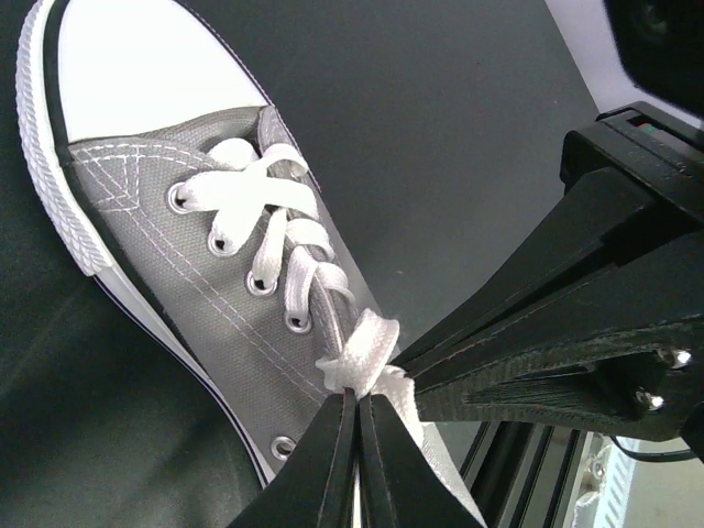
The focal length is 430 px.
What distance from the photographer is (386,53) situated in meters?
0.275

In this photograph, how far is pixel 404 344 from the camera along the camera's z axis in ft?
0.745

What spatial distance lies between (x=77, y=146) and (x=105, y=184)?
0.042 ft

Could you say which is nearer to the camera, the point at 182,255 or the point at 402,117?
the point at 182,255

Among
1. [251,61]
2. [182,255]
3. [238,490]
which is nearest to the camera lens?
[182,255]

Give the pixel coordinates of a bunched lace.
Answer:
(365, 350)

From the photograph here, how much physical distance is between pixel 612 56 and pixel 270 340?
57.4cm

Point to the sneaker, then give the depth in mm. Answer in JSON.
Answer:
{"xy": [188, 265], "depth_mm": 122}

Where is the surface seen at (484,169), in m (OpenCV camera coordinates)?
(0.097, -0.072, 0.319)

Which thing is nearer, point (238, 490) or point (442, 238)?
point (238, 490)

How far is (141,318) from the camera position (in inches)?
5.36

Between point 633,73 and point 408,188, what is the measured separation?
0.162m

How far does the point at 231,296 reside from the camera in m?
0.127

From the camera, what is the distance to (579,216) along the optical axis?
4.23 inches

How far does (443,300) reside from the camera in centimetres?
25.5

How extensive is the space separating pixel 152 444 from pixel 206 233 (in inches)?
2.95

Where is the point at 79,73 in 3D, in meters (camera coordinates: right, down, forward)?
(-0.077, -0.054, 0.120)

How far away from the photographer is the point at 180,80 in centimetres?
13.3

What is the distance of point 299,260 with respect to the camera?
12.6 cm
